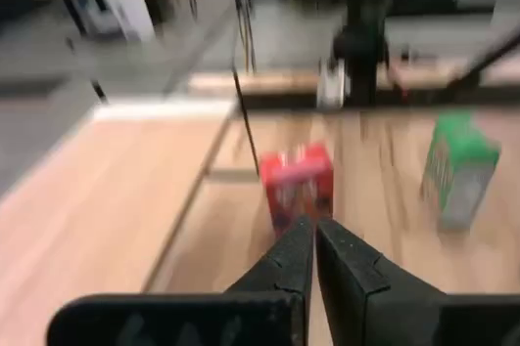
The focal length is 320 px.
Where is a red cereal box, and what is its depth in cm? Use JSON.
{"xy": [296, 171], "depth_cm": 31.9}
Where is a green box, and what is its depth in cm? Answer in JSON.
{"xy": [463, 154], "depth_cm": 31.3}
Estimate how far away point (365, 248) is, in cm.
7.9
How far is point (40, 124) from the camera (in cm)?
249.0
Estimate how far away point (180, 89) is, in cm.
263.7
